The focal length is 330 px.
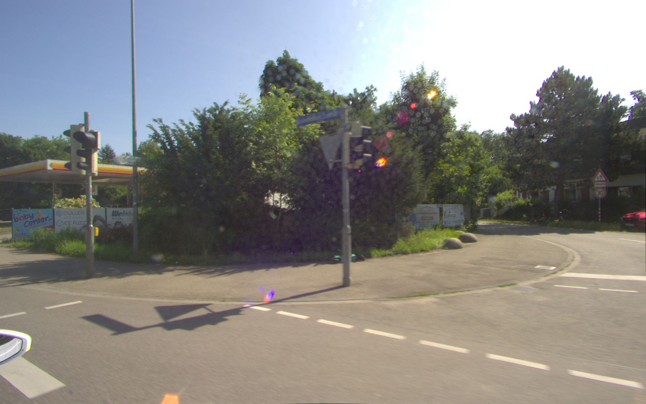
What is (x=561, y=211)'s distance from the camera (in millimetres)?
26035

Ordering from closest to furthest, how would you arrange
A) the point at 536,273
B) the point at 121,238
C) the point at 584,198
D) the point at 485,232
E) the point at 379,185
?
the point at 536,273, the point at 379,185, the point at 121,238, the point at 485,232, the point at 584,198

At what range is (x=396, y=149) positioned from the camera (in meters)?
11.7

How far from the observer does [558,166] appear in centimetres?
2290

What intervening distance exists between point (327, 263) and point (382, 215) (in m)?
4.72

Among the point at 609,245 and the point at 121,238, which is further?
the point at 121,238

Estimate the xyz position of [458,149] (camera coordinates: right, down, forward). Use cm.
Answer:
(777, -321, 1894)

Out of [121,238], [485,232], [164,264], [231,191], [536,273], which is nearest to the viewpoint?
[536,273]

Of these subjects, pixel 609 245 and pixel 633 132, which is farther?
pixel 633 132

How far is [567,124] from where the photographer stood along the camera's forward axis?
22.7 meters

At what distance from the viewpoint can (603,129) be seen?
22.0 m

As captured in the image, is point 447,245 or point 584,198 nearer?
point 447,245

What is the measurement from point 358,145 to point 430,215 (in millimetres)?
12787

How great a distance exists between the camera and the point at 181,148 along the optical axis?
35.9 ft

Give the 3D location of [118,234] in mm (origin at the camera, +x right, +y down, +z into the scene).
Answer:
(-8189, 1023, 13222)

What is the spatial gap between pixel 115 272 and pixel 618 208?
29.7 metres

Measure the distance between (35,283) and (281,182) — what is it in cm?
750

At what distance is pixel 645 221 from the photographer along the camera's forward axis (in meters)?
17.6

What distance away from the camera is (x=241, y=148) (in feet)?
37.4

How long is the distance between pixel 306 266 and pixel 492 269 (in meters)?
4.71

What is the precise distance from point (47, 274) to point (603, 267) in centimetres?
1339

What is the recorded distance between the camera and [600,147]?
22.6m

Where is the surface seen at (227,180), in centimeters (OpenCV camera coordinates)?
(-291, -80, 998)
